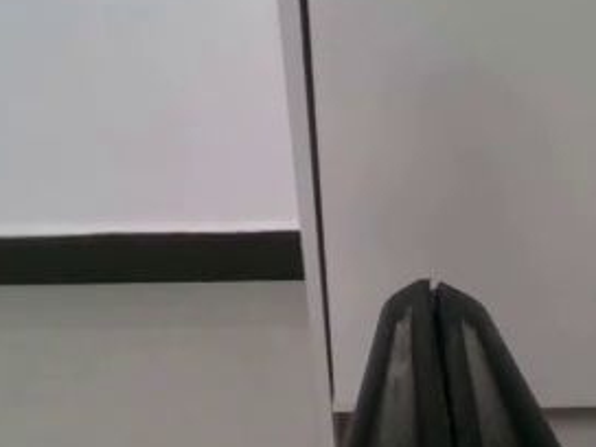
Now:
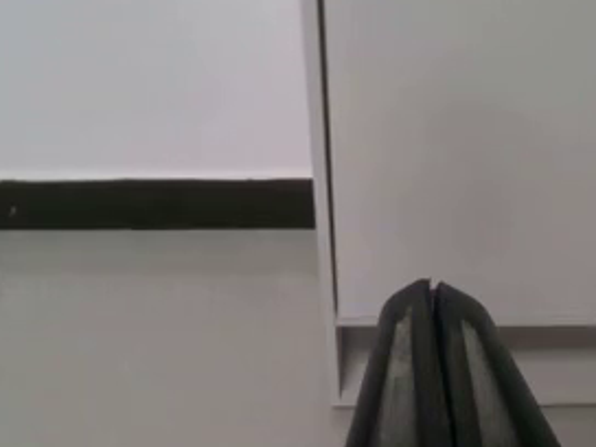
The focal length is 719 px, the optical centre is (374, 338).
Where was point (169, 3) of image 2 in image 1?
[144, 52]
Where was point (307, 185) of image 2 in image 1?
[298, 234]
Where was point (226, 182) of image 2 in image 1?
[212, 236]
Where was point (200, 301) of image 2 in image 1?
[185, 365]
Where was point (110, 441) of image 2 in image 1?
out of view
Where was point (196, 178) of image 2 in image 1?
[179, 231]
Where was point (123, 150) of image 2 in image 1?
[100, 203]
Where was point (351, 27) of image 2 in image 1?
[337, 115]
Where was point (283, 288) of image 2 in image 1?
[274, 349]
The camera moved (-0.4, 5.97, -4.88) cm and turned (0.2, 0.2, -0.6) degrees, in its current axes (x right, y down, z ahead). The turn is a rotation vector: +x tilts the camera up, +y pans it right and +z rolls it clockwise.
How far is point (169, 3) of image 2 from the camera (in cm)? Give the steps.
Match in image 1: (144, 52)
Lens distortion: small
Corrected for the turn = (144, 52) rotated by (-0.2, -0.2, 0.6) degrees = (145, 52)
Parallax in y = 52 - 3 = 49 px
Pixels from centre = 52 - 338 = -286 px
Depth = (focal length · move down - pixels from centre · move ahead) / parallax = (719 · 5.97 - (-286) · (-4.88)) / 49 = (4292.43 - 1395.68) / 49 = 2896.75 / 49 = 59.1 cm
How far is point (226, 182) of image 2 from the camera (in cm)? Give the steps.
Match in image 1: (212, 236)
Lens distortion: small
Corrected for the turn = (212, 236) rotated by (-0.2, -0.2, 0.6) degrees = (211, 237)
Parallax in y = 237 - 182 = 55 px
Pixels from centre = 237 - 338 = -101 px
Depth = (focal length · move down - pixels from centre · move ahead) / parallax = (719 · 5.97 - (-101) · (-4.88)) / 55 = (4292.43 - 492.88) / 55 = 3799.55 / 55 = 69.1 cm
